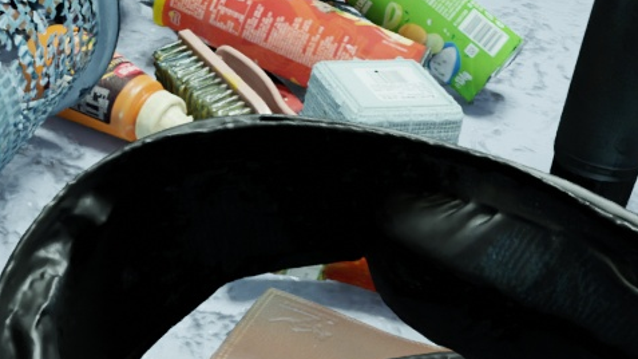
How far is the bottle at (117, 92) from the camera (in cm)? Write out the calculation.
Endpoints: (111, 58), (192, 122)
True span: about 7.4 cm
Span in pixels = sqrt((192 - 111)^2 + (122 - 58)^2) = 103 px
Focal length: about 1230 px
Distance = focal length * true span / span in pixels = 1230 * 7.4 / 103 = 88.4 cm
